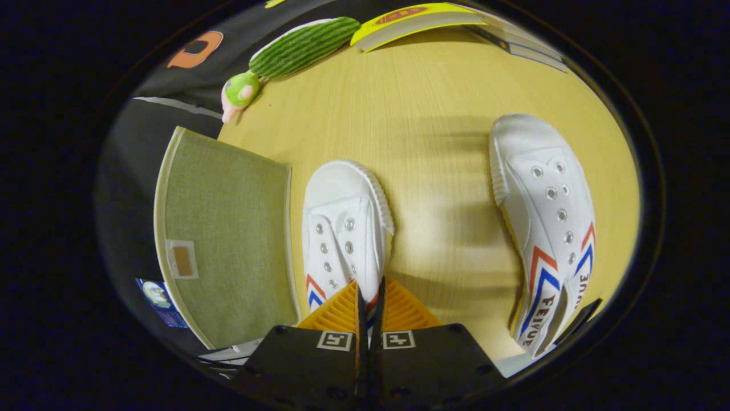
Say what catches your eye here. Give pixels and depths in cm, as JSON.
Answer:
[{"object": "green fabric storage box", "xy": [228, 240], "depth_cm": 15.5}]

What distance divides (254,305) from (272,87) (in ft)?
1.938

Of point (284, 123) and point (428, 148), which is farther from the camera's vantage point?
point (284, 123)

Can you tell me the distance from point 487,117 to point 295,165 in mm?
249

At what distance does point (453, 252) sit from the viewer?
0.460 ft

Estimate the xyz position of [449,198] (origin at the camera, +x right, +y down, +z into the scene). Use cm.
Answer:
(6.8, -0.9, 14.9)

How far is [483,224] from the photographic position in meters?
0.135

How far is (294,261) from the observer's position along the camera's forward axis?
0.743 feet

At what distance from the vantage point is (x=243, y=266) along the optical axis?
0.165 m

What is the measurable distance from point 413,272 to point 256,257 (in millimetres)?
181

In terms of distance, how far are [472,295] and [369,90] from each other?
0.990 ft

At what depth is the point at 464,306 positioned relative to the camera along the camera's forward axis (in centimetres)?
12.6

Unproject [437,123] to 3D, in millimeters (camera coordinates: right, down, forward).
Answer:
(70, -101, 163)

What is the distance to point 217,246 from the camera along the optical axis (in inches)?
5.56

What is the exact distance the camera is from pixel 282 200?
0.761 feet

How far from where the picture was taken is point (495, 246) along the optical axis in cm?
12.7

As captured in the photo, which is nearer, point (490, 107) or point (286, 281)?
point (490, 107)
